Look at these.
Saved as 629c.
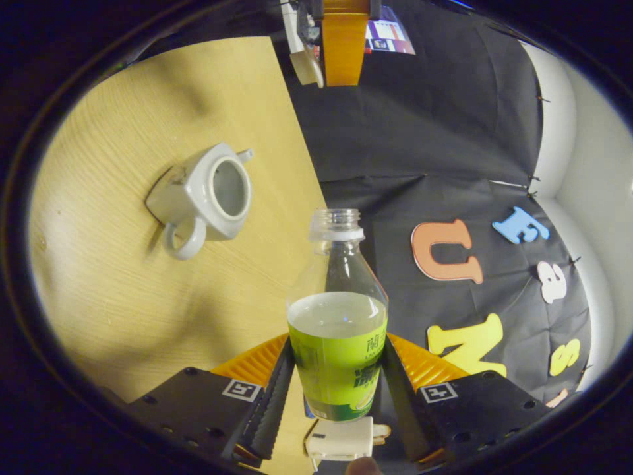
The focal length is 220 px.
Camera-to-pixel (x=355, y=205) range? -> Close to 96.3 cm.
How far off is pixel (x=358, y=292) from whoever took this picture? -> That's 10.5 cm.
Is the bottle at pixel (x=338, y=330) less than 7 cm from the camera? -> Nope.
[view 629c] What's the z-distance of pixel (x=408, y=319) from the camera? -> About 59.9 cm from the camera.
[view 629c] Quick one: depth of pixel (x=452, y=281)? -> Looks like 65.6 cm.
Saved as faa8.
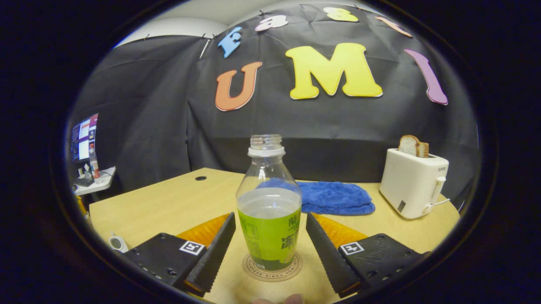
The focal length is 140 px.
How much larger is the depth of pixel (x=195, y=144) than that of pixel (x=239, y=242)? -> Pixel (x=195, y=144) is farther by 69.7 cm.
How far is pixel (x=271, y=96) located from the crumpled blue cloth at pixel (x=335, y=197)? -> About 51.3 cm.
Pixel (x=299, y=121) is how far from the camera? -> Roughly 51.3 cm.
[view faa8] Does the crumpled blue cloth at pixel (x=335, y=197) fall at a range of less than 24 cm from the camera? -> Nope.
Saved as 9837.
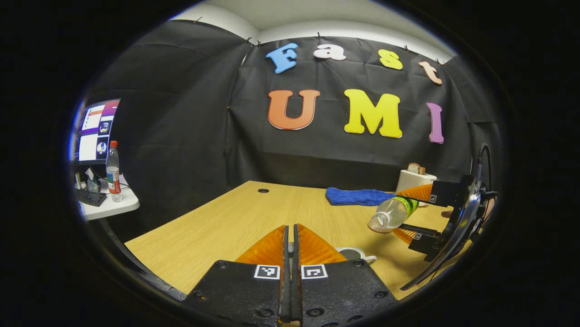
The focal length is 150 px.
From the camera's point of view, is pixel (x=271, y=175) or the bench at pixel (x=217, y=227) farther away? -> Pixel (x=271, y=175) lies farther out.
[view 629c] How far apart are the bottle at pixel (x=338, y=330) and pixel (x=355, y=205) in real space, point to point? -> Straight line: 91.2 cm.
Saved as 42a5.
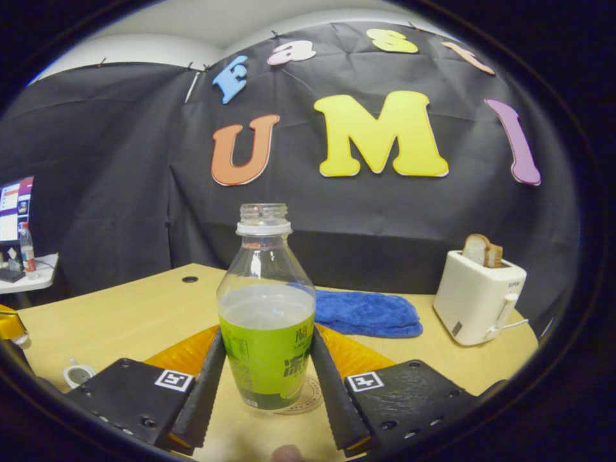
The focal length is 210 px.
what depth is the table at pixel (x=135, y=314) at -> Close to 33.3 cm.
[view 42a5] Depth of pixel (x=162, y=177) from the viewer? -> About 86.3 cm from the camera.
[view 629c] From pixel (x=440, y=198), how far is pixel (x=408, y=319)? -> Roughly 70.7 cm.
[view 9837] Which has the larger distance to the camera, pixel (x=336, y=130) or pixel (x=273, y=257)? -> Pixel (x=336, y=130), it's more distant.
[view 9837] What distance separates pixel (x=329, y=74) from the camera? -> Roughly 70.2 cm.
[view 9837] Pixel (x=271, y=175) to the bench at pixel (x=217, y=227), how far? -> About 53.4 cm, straight-line.
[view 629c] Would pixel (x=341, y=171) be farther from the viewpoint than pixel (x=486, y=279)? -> Yep.
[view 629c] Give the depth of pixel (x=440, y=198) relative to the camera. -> 91.4 cm.
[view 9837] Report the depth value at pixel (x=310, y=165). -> I'd estimate 75.5 cm.
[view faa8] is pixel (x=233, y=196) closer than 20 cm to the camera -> Nope.
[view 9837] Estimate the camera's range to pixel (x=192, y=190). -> Depth: 70.1 cm.
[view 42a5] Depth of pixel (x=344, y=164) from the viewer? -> Somewhere near 55.8 cm.
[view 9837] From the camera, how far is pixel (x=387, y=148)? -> It's 63.6 cm away.
